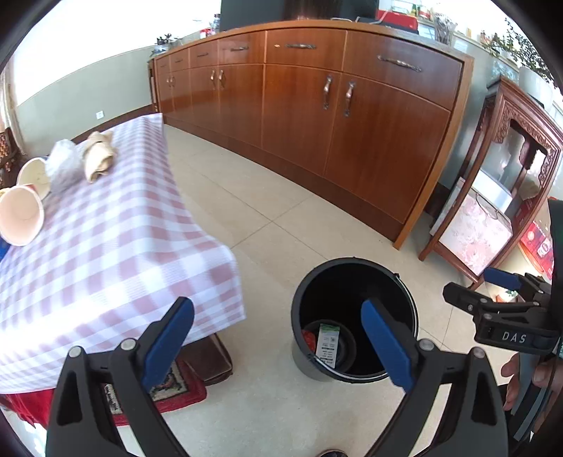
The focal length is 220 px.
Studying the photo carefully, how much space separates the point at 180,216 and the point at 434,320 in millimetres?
793

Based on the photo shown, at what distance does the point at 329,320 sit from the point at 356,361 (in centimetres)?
14.0

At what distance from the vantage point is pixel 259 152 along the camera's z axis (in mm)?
1078

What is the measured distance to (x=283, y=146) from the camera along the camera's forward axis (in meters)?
0.930

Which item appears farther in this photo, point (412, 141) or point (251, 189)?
point (251, 189)

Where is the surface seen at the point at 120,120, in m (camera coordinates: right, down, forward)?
(-1.812, -1.406, 1.752)

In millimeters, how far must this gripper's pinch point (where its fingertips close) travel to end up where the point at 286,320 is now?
473

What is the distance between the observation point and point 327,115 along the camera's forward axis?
69.1cm

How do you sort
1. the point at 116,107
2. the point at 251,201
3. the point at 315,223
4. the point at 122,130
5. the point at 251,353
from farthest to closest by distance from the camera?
the point at 116,107 → the point at 251,201 → the point at 315,223 → the point at 251,353 → the point at 122,130

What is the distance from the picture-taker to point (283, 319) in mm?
566

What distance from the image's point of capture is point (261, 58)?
699 millimetres

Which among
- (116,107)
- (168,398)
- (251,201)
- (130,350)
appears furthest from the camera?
(116,107)

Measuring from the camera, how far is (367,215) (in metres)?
0.816

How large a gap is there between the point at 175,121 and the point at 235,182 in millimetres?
1223

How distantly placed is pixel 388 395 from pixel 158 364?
2.010 feet

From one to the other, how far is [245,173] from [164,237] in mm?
989

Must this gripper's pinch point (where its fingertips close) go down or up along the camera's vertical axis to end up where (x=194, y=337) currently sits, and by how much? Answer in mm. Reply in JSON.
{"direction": "down", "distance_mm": 66}

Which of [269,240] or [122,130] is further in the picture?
[269,240]

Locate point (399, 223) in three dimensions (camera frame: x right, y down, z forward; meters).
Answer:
(0.471, -0.062, 0.719)

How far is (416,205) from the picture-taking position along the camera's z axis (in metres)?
0.621

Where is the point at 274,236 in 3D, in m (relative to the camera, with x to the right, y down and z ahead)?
(-0.003, -0.012, 0.778)

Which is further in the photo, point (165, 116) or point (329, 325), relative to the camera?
point (165, 116)

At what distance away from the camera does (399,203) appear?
2.211 feet

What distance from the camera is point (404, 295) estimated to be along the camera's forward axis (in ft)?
1.177

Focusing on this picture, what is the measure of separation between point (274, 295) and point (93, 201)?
1.742 feet

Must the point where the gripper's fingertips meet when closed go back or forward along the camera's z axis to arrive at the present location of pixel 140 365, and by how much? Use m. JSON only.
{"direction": "back", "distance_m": 0.074}

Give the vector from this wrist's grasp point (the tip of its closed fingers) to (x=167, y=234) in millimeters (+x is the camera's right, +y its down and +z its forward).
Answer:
(-84, -39, 24)
